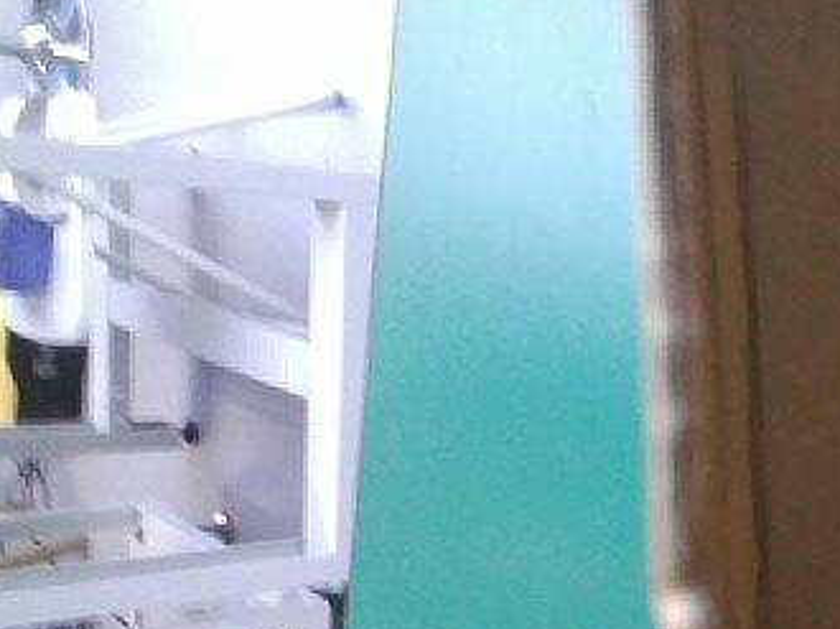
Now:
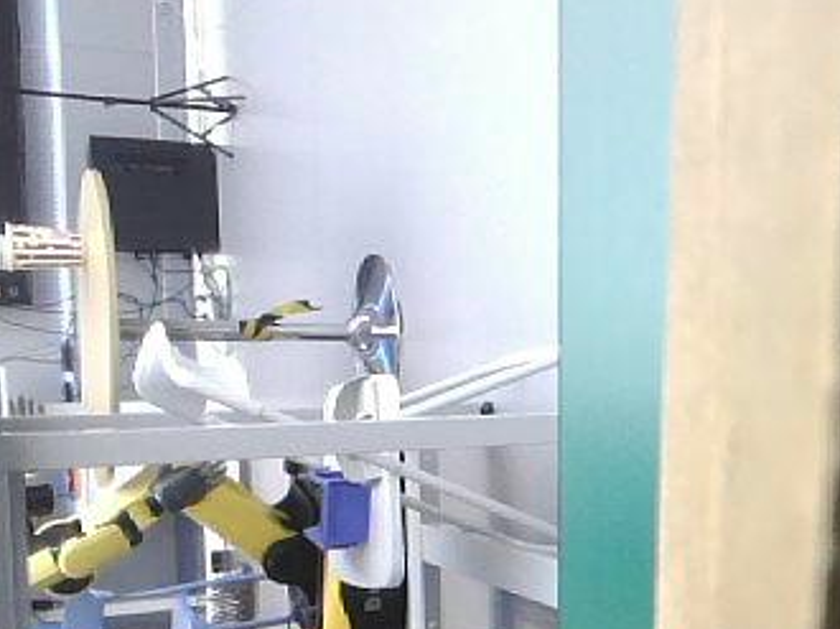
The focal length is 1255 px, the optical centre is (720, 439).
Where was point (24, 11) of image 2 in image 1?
out of view
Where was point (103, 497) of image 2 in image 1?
out of view
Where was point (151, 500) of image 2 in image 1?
out of view
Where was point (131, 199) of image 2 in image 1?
out of view
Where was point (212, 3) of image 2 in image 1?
out of view
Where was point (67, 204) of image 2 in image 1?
out of view
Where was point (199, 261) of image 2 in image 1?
out of view
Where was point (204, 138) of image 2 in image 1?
out of view
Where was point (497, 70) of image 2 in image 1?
out of view
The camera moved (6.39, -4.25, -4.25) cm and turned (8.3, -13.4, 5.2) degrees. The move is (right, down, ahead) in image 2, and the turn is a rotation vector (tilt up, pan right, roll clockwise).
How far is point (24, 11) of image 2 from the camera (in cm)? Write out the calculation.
Match in image 1: out of view, so can't triangulate
Estimated depth ≈ 451.2 cm
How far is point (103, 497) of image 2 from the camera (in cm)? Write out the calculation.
Match in image 1: out of view, so can't triangulate
Estimated depth ≈ 275.5 cm
